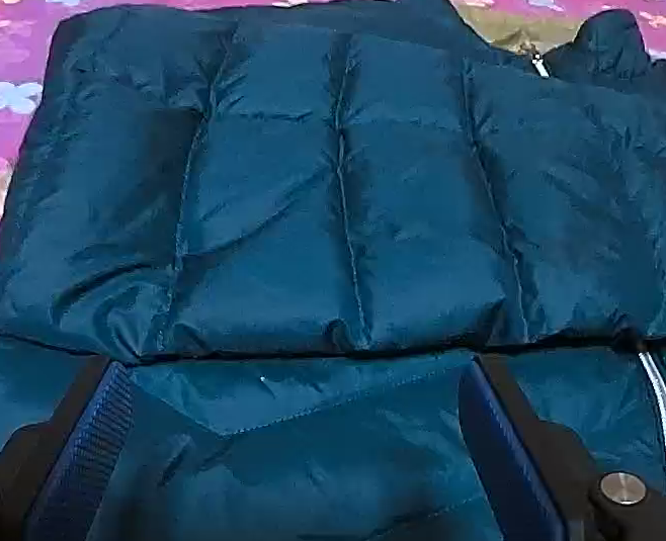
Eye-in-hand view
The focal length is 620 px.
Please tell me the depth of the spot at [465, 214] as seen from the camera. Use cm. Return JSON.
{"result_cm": 22.6}
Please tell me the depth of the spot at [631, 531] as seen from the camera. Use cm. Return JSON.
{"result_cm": 6.9}
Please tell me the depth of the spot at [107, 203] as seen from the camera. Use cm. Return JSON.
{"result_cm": 20.8}
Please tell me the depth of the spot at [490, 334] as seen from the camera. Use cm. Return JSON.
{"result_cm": 21.0}
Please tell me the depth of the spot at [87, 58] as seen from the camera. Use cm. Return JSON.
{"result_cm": 25.1}
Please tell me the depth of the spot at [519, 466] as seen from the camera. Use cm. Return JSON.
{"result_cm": 8.6}
